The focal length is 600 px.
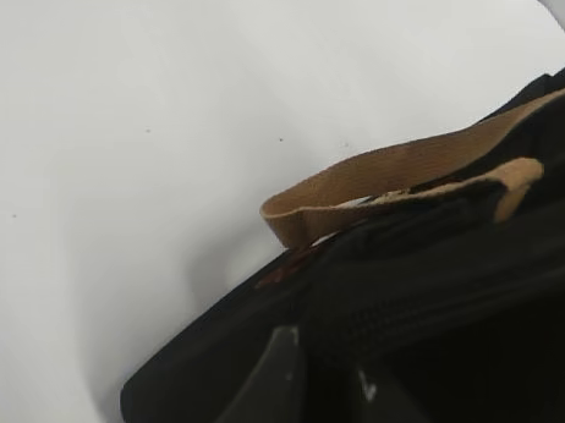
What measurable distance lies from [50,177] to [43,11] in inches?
4.58

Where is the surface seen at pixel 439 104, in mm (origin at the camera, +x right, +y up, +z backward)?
(134, 91, -507)

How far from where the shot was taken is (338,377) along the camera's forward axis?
0.10 meters

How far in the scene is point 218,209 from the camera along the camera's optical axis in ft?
1.12

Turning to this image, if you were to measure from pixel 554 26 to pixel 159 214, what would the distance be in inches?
23.54

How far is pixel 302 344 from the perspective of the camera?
0.11 meters

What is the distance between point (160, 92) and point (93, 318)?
0.497 ft

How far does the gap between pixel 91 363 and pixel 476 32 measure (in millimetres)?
510

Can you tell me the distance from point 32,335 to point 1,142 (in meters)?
0.10

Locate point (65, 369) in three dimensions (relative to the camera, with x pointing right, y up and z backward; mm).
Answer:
(-91, -67, -260)

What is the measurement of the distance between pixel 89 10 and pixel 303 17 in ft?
0.57

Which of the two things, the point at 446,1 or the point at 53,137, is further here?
the point at 446,1

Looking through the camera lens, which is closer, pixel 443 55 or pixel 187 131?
pixel 187 131

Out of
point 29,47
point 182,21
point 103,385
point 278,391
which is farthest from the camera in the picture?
point 182,21

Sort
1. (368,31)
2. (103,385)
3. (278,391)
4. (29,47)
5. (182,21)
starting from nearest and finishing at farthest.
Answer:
(278,391) → (103,385) → (29,47) → (182,21) → (368,31)

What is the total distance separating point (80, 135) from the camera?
1.066 feet

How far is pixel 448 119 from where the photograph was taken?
503mm

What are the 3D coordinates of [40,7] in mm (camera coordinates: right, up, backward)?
(-140, 118, -359)

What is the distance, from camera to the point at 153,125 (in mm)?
352

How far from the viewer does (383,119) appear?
1.509 ft

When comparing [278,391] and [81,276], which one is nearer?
[278,391]

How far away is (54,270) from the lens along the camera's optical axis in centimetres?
28.0

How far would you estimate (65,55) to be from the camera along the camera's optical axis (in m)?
0.35
